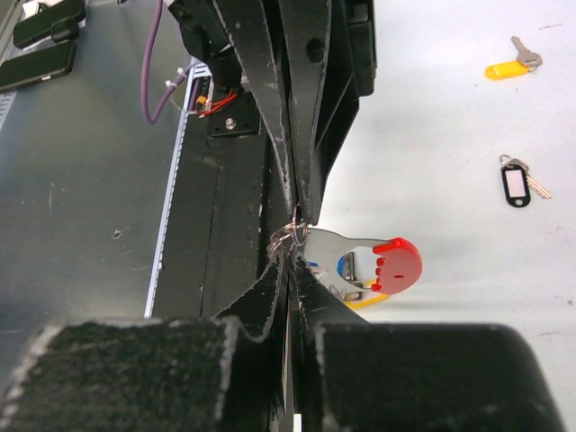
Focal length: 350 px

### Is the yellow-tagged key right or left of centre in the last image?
right

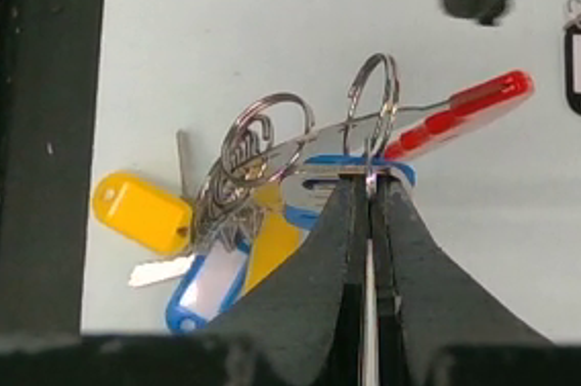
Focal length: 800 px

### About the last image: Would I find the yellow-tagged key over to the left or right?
left

